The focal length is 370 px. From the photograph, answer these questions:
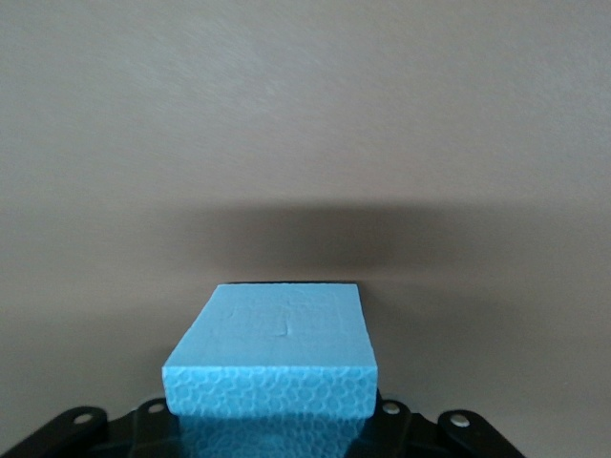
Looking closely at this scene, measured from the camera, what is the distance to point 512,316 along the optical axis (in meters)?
0.17

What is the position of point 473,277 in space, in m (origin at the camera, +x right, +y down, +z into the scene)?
(0.074, 0.020, 0.166)

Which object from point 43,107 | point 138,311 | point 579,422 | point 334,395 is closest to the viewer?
point 334,395

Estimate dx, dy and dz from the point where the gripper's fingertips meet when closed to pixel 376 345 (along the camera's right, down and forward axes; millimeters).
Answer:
(42, -9, 9)

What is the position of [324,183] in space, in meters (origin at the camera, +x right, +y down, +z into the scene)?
(0.006, -0.020, 0.153)

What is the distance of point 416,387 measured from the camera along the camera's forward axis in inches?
7.10

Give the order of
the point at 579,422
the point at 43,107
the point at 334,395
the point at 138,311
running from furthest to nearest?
1. the point at 579,422
2. the point at 138,311
3. the point at 43,107
4. the point at 334,395

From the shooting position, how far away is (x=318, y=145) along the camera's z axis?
0.490 feet

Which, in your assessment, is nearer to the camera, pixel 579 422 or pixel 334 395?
pixel 334 395

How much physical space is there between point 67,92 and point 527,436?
26.6 cm

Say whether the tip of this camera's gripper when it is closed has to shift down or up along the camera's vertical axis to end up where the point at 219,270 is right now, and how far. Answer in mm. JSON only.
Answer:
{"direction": "up", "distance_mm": 46}

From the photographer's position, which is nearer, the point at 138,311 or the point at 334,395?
the point at 334,395

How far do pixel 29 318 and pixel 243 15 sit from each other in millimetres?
157

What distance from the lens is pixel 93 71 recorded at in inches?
5.48

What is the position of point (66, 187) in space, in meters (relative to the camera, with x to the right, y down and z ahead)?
(-0.099, -0.019, 0.149)

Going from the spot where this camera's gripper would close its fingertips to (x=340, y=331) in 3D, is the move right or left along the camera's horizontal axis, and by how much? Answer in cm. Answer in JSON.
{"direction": "right", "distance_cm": 2.1}

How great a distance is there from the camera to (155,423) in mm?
105

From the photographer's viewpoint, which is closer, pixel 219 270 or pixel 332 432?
pixel 332 432

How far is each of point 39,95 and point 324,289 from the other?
0.14 metres

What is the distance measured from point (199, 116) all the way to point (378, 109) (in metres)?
0.07

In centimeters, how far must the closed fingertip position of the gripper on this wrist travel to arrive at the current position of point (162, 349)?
5.8

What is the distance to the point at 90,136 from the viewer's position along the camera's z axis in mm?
145

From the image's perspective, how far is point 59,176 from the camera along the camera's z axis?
0.15 m

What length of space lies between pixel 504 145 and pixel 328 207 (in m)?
0.08

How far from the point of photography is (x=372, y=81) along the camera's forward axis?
0.14m

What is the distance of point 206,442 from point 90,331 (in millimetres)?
92

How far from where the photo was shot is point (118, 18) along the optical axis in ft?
0.44
